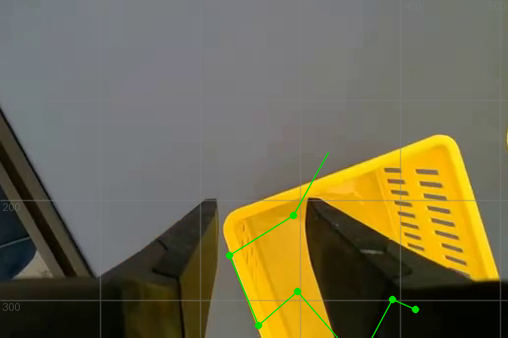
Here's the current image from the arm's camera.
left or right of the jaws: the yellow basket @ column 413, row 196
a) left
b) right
b) right

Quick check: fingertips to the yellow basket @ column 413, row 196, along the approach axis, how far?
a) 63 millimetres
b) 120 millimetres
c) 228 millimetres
a) 63 millimetres

